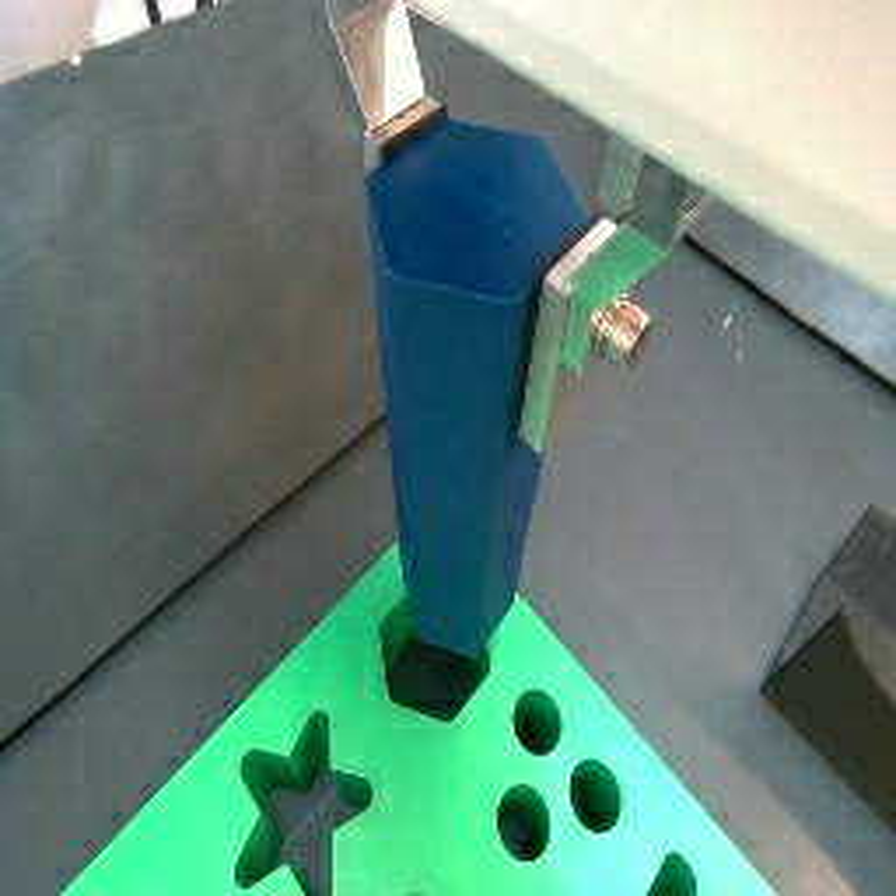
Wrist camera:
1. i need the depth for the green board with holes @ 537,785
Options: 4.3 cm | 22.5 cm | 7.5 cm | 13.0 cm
22.5 cm
